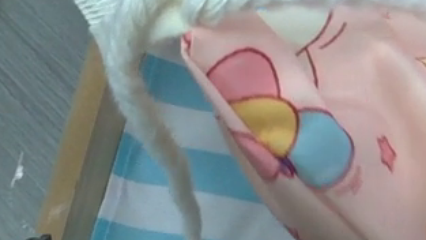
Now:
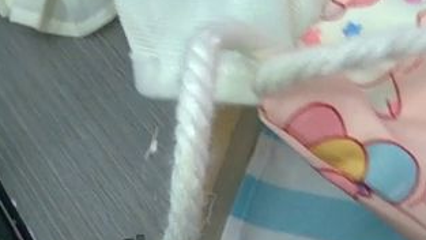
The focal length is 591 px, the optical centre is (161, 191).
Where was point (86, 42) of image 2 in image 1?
out of view
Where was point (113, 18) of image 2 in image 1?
out of view
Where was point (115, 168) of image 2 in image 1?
out of view
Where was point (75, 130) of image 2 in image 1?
out of view
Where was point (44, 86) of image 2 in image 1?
out of view
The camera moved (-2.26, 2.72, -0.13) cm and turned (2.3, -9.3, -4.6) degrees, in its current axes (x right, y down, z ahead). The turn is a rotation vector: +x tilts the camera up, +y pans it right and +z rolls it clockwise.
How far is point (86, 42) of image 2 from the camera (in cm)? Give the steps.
Match in image 1: out of view, so can't triangulate
Depth by eye ≈ 43.3 cm
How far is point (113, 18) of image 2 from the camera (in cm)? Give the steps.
Match in image 1: out of view, so can't triangulate
Depth by eye ≈ 43.2 cm
